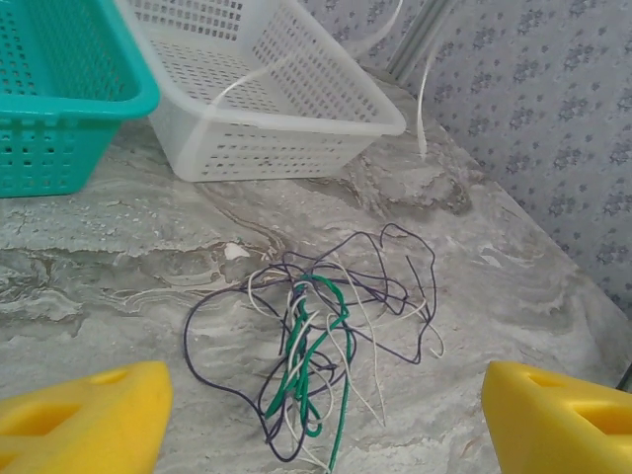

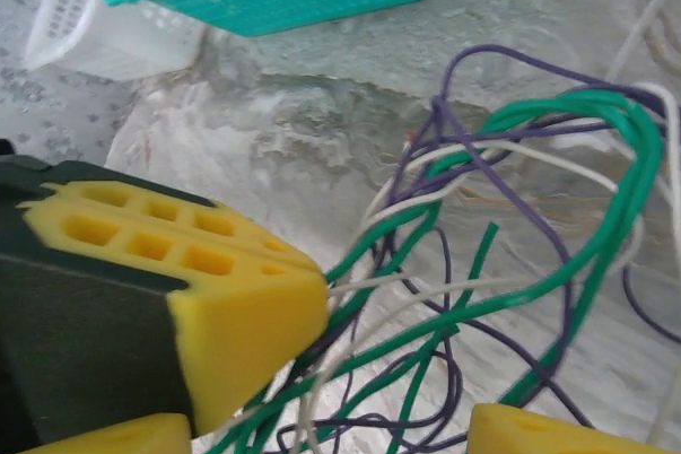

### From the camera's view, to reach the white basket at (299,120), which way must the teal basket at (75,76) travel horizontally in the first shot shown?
Right

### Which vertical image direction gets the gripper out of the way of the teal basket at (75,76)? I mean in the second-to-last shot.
Down

